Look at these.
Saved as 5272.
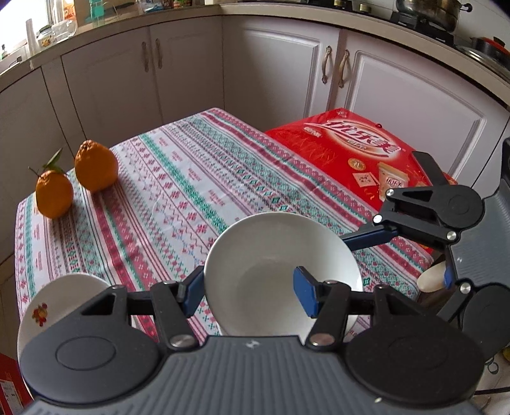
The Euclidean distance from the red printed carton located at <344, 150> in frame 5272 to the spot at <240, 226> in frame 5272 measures 16 inches.
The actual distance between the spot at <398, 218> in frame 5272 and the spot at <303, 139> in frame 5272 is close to 15 inches.
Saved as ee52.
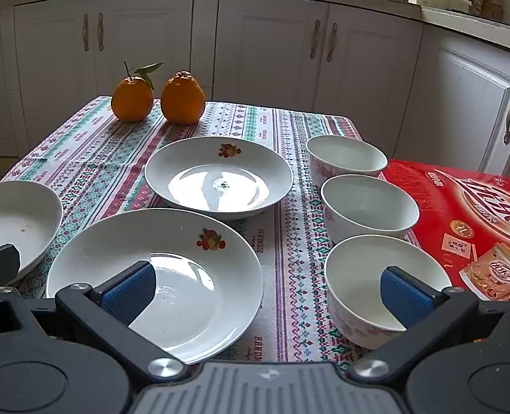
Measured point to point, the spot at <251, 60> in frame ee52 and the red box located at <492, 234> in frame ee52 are 39 inches apart.
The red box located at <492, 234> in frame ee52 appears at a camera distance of 17 inches.
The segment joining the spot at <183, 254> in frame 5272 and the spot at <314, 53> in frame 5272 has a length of 31 inches.
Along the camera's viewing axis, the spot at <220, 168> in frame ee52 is 19 inches out.
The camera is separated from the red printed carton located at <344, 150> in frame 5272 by 19 inches.
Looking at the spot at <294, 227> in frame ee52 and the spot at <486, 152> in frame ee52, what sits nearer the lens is the spot at <294, 227> in frame ee52.
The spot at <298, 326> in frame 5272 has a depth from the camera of 6 inches.
